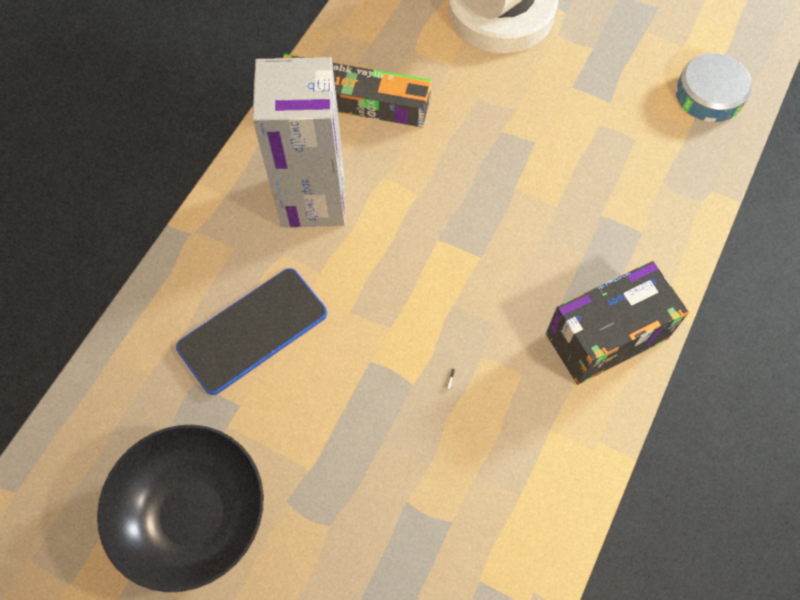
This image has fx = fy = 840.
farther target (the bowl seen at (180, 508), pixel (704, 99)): pixel (704, 99)
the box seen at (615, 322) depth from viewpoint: 84.7 centimetres
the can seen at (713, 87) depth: 101.7 centimetres
